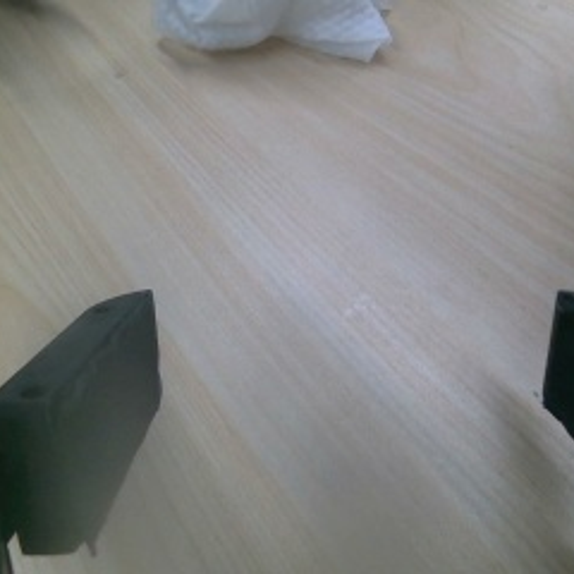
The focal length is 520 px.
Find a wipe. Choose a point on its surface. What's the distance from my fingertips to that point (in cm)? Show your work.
Where the fingertips would meet: pixel (348, 316), depth ~ 11.2 cm
Wipe: pixel (338, 27), depth ~ 18.2 cm
Forward = object depth - fingertip depth = 18.2 - 11.2 = 7.0 cm
Right of the fingertips ~ 0.2 cm
Down from the fingertips ~ -9.8 cm
Straight-line distance = sqrt(forward**2 + right**2 + down**2) = sqrt(7.0**2 + 0.2**2 + (-9.8)**2) = 12.0 cm
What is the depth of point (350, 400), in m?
0.130
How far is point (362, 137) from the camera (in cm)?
17.1
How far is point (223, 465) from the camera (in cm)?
12.8
